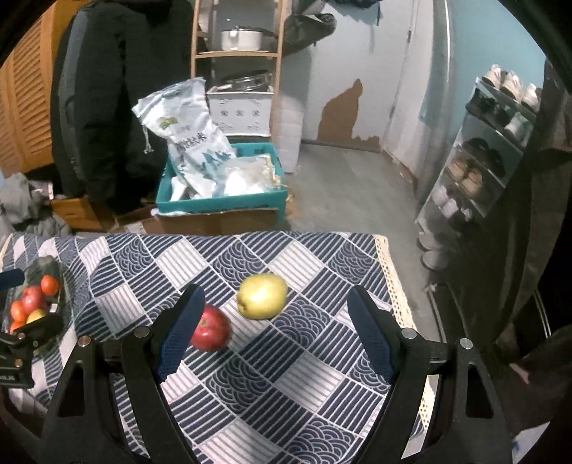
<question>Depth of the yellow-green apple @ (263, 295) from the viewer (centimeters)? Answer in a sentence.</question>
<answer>From the lens, the yellow-green apple @ (263, 295) is about 30.0 centimeters away.</answer>
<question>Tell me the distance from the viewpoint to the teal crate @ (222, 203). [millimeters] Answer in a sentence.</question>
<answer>The range from the camera to the teal crate @ (222, 203) is 545 millimeters.</answer>
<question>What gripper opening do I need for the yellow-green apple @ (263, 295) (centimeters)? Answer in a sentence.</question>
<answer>Width-wise, the yellow-green apple @ (263, 295) comes in at 7.5 centimeters.</answer>
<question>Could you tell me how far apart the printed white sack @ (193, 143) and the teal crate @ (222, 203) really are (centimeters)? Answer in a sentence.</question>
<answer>As the crow flies, the printed white sack @ (193, 143) to the teal crate @ (222, 203) is 20.2 centimeters.</answer>
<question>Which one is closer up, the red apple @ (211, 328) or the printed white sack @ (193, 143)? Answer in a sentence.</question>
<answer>Of the red apple @ (211, 328) and the printed white sack @ (193, 143), the lower depth value goes to the red apple.</answer>
